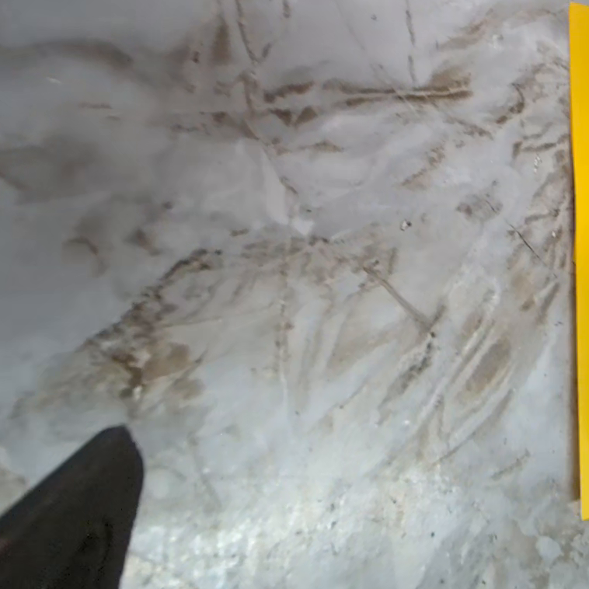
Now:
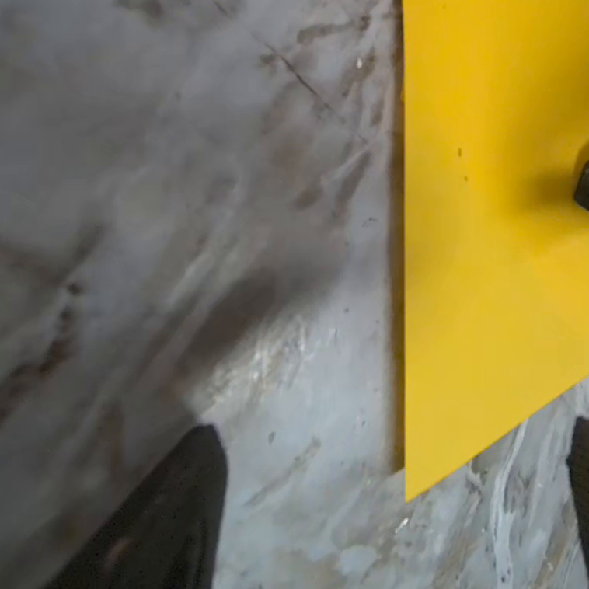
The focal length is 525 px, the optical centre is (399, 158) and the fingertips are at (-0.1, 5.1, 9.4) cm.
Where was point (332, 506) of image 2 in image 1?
[535, 500]
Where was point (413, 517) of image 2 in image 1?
[584, 535]
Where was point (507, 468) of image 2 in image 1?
out of view
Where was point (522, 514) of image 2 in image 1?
out of view
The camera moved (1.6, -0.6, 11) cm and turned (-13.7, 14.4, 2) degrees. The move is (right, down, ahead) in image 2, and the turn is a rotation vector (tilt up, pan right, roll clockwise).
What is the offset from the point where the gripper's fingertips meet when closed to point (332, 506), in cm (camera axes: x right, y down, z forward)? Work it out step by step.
Match in image 1: (535, 500)
Lens distortion: small, but non-square pixels can throw off triangulation
Estimated depth: about 12.1 cm
Right of the camera: about -1.5 cm
Down from the camera: about 7.5 cm
From the fingertips = (right, down, depth) - fingertips = (-1.5, 7.5, 12.1) - (-0.1, 5.1, 9.4) = (-1.4, 2.4, 2.7) cm
Between the fingers? no
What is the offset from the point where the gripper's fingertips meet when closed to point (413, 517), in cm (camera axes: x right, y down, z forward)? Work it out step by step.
Match in image 1: (584, 535)
Lens distortion: small
Without the rotation = (584, 535) rotated by (13.7, -14.4, -2) degrees = (440, 353)
Shift in y = 353 - 517 = -164 px
Pixels from centre = 353 - 158 = 195 px
Depth = (focal length * move down - pixels from centre * move ahead) / shift = (525 * (-0.6) - 195 * 11) / (-164) = (-315 - 2145) / (-164) = -2460 / (-164) = 15.0 cm
Right of the camera: about 0.4 cm
Down from the camera: about 9.6 cm
From the fingertips = (right, down, depth) - fingertips = (0.4, 9.6, 15.0) - (-0.1, 5.1, 9.4) = (0.5, 4.5, 5.6) cm
Between the fingers? no
